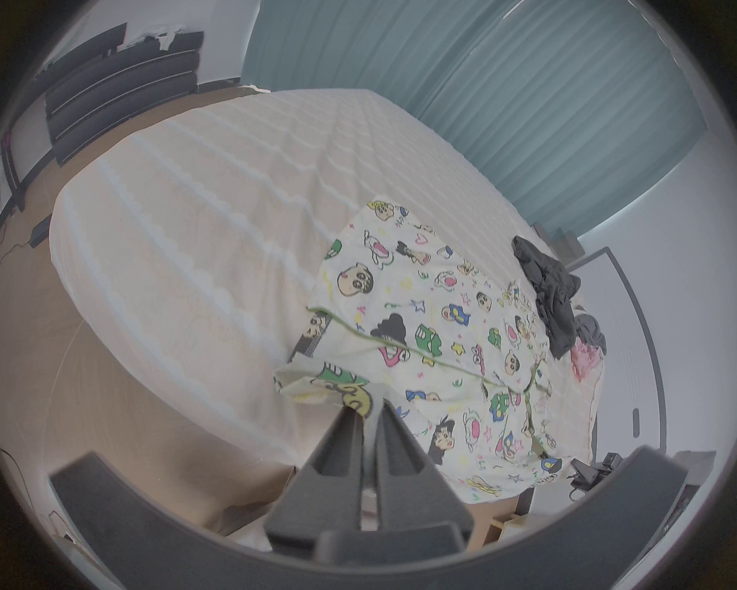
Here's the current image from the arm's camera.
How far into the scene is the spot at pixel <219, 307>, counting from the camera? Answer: It's 6.1 inches away.
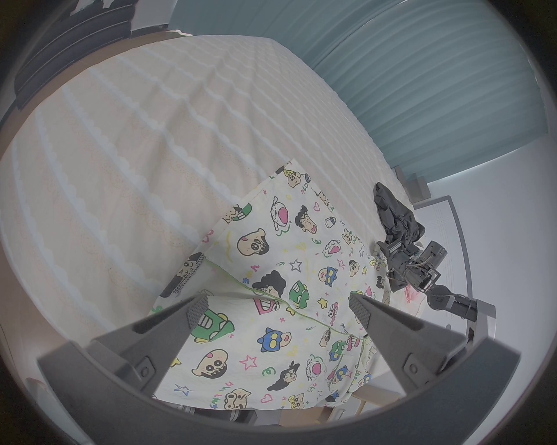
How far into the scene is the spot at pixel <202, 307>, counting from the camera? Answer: It's 3.6 inches away.
